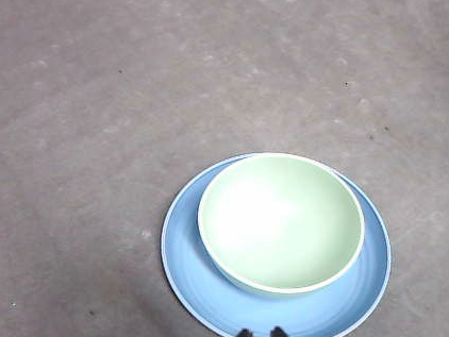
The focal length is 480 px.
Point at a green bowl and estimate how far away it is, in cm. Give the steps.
Position in the image: (281, 225)
Opposite edges: (198, 224), (363, 224)
Apparent size = 363 − 198 = 165 px
Physical size ≈ 14.3 cm
Distance = focal length × physical size ÷ apparent size = 480 × 14.3 ÷ 165 = 41.6 cm
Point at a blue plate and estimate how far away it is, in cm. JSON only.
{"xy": [319, 317], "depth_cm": 40.6}
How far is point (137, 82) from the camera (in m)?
0.55
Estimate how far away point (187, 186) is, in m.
0.46
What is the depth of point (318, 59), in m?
0.60
